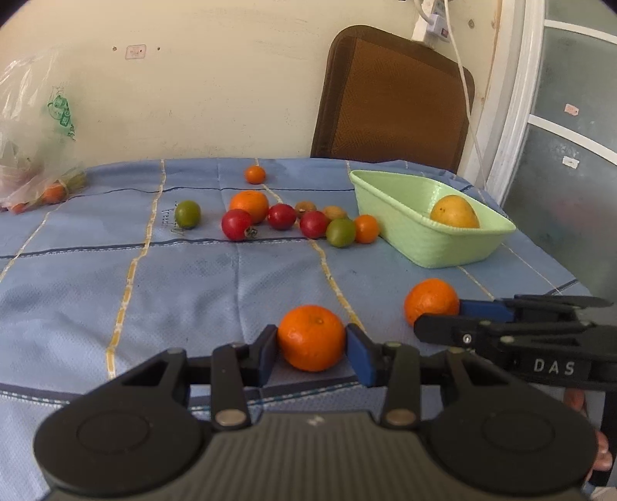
Operator: If y coordinates were measured upward from the bottom edge of the photo, which of the small orange at <311, 334> or the green fruit at <341, 230> would have the larger y?
Robot: The green fruit.
Operator: In a depth map from this camera where larger values mean farther, would the small orange at <311, 334> have a smaller value than the red tomato-like fruit at <313, 223>?
Robot: Yes.
